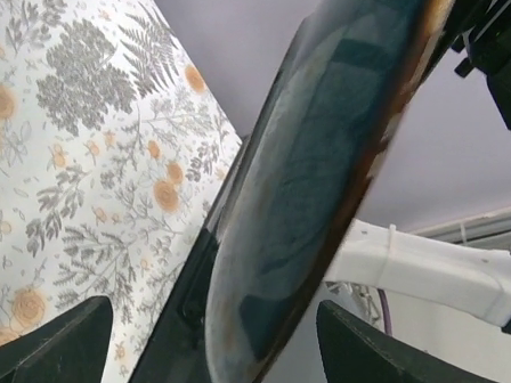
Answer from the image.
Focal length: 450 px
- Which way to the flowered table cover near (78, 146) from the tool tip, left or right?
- left
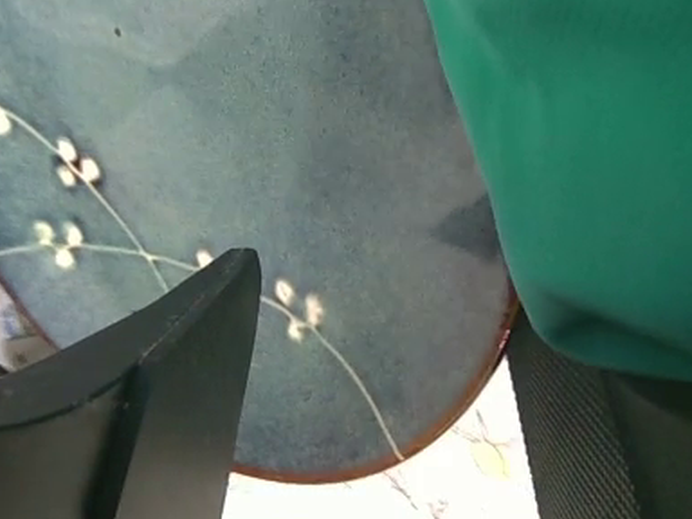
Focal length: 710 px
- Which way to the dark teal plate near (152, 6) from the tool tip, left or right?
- left
